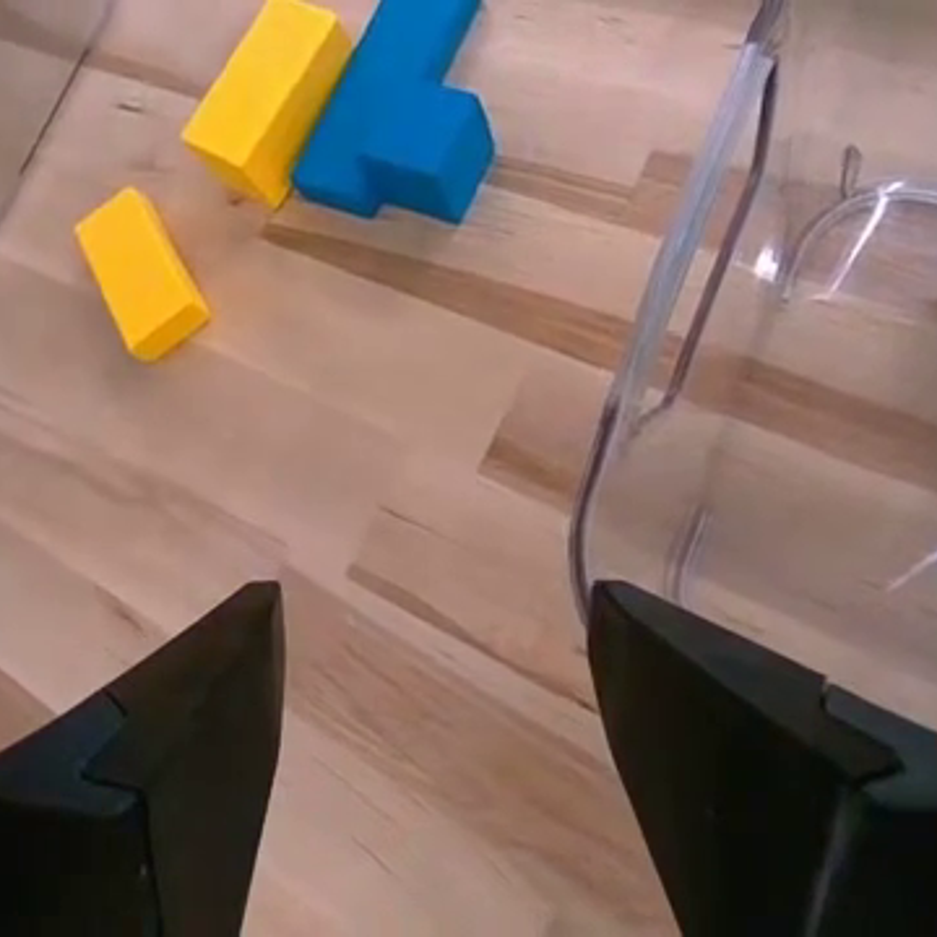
1. With left and right reversed by mistake, which of the blue block at (x=430, y=152) or the yellow block at (x=251, y=126) would be picked as 'the one on the right'?
the yellow block
2. The arm must reach the blue block at (x=430, y=152), starting from the yellow block at (x=251, y=126); which direction across the image is that, right or left?
right
